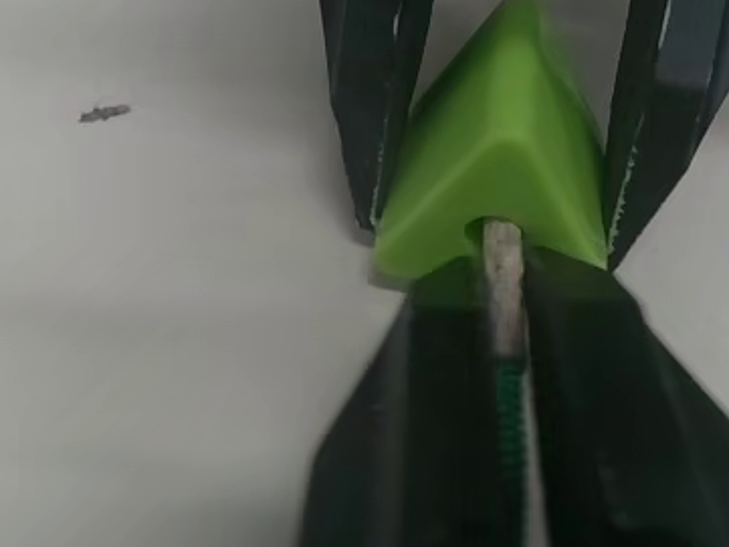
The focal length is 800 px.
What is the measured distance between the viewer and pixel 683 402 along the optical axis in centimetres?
6.8

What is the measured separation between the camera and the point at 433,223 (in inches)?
3.94

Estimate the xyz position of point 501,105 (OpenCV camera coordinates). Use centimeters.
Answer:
(1.7, -2.1, 9.6)

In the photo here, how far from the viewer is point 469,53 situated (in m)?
0.11

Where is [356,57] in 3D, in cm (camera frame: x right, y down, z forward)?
(-0.1, -2.7, 9.9)

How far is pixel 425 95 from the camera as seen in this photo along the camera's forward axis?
0.12 metres

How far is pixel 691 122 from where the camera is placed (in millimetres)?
92

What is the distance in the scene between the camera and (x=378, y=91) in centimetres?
10.2

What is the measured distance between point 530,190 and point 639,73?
0.02 metres

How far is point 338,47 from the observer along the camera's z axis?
0.10 metres

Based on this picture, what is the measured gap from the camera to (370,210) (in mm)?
107

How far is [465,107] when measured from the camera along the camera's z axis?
0.10 metres

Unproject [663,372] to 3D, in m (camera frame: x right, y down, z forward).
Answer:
(0.027, 0.009, 0.069)
